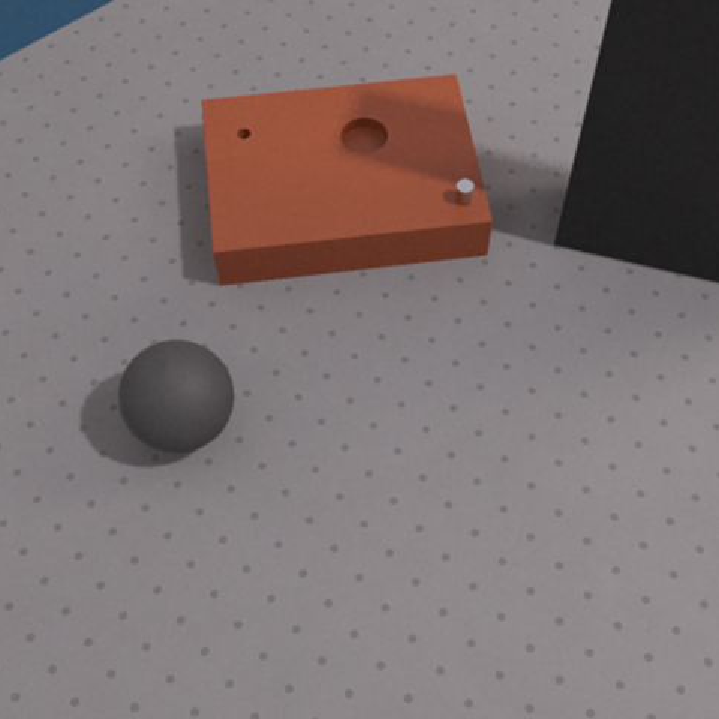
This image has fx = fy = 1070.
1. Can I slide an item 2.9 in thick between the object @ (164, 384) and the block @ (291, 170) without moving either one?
no
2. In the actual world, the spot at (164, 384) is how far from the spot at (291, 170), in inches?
4.5 in
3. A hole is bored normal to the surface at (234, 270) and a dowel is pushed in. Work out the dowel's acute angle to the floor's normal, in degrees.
90°
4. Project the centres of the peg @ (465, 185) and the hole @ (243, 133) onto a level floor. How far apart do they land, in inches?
3.7 in
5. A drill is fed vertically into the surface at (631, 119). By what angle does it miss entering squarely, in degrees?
90°
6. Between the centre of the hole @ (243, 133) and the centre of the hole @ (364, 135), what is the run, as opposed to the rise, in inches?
1.9 in
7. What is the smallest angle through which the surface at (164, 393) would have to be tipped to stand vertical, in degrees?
65°
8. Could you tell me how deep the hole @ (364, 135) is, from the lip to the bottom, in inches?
0.2 in
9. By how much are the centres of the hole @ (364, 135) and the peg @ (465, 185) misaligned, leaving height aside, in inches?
2.0 in
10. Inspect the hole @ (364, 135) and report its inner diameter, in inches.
0.8 in
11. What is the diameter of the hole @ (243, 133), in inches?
0.2 in
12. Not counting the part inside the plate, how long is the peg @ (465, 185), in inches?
0.3 in
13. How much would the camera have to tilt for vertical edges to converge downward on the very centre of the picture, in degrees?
31°
